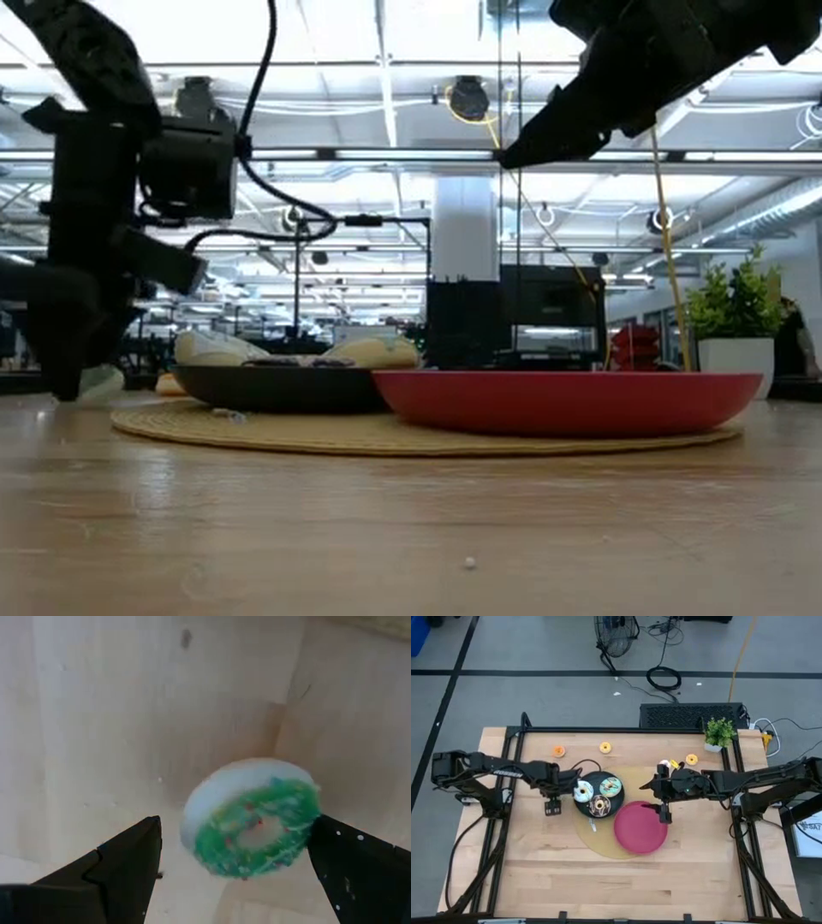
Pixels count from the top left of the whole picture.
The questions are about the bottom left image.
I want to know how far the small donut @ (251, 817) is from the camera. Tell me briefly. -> The small donut @ (251, 817) sits about 9.1 centimetres away.
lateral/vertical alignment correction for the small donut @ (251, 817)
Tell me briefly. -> Shift 0.5 centimetres right and 1.0 centimetres up.
